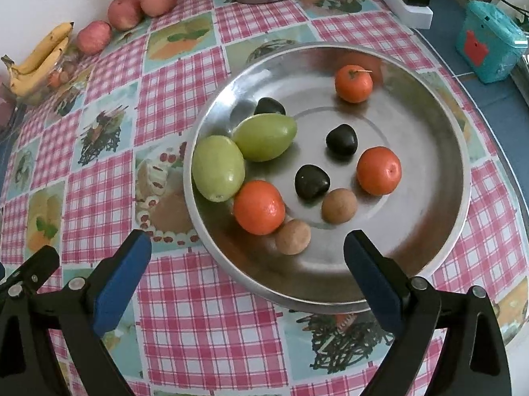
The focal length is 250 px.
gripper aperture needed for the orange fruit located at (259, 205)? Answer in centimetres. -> 3.7
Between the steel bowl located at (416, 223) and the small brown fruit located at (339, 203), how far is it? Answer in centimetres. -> 7.0
